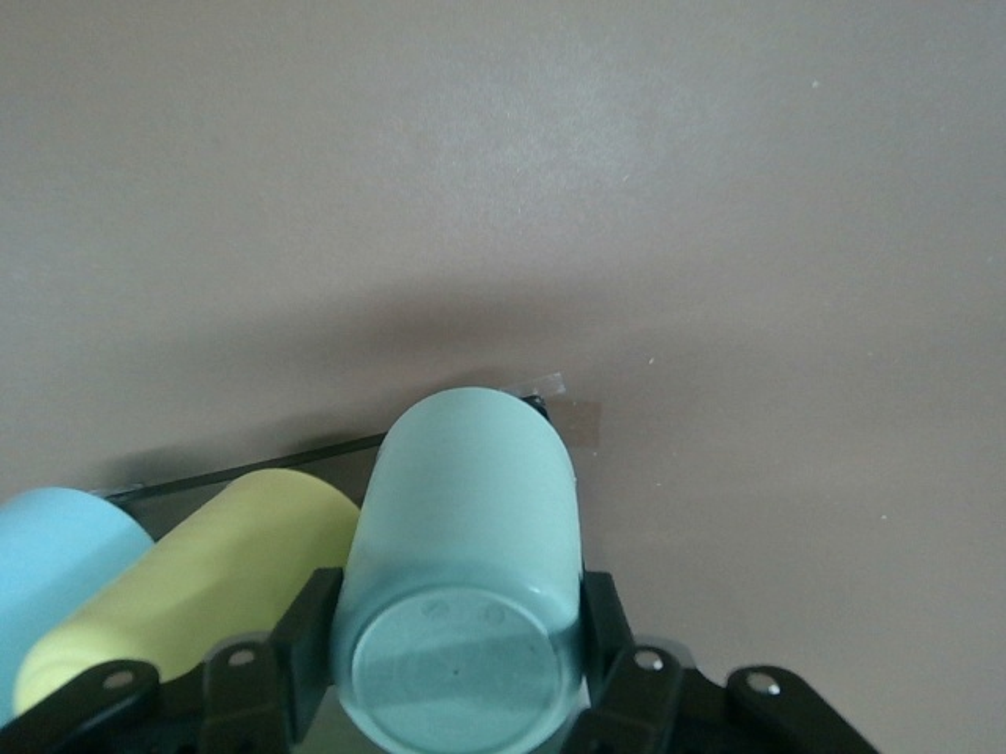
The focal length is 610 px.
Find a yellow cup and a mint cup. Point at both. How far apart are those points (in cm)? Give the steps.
Yellow cup: at (203, 566), depth ≈ 16.5 cm
Mint cup: at (462, 503), depth ≈ 14.6 cm
Gap in the image plane ≈ 7.5 cm
Depth gap = 16.5 - 14.6 = 1.9 cm
Distance = √(gap in the image plane² + depth gap²) = √(7.5² + 1.9²) = 7.7 cm
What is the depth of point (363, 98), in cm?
25.4
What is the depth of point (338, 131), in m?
0.256
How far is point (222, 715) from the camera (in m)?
0.096
